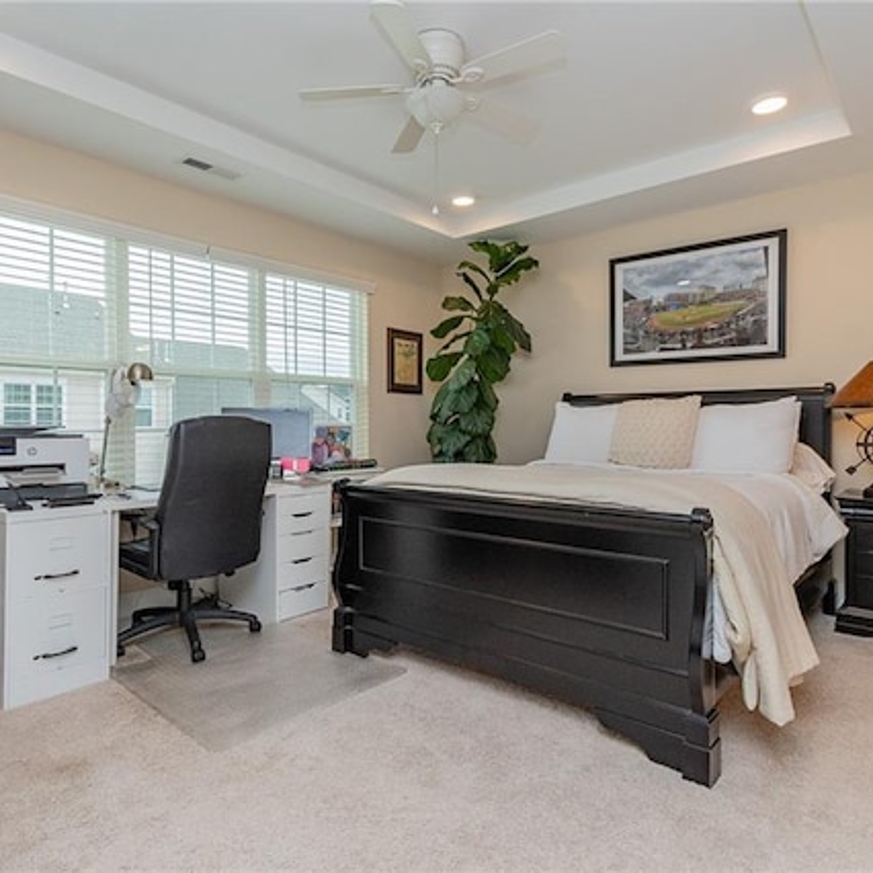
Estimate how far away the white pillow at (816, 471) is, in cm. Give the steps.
Edge pixels: (793, 455), (834, 484)
Actual span ≈ 26.3 cm
Span in the image = √((834 − 793)² + (484 − 455)²) = 50 px
Focal length ≈ 630 px
Distance = focal length × actual span ÷ span in the image = 630 × 26.3 ÷ 50 = 331.4 cm
